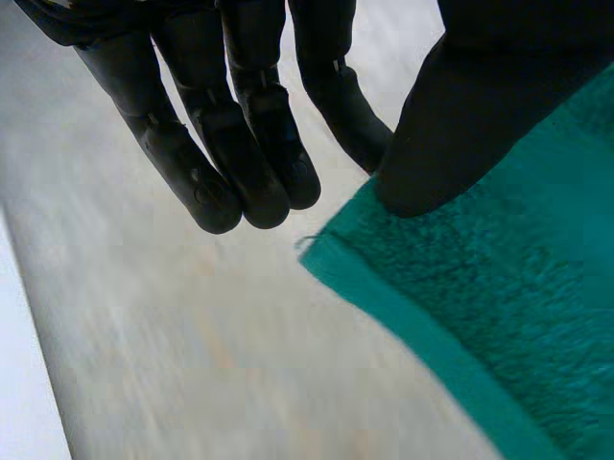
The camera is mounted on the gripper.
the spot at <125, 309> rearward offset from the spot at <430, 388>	0.091 metres
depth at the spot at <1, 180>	0.646 metres
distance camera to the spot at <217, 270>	0.546 metres
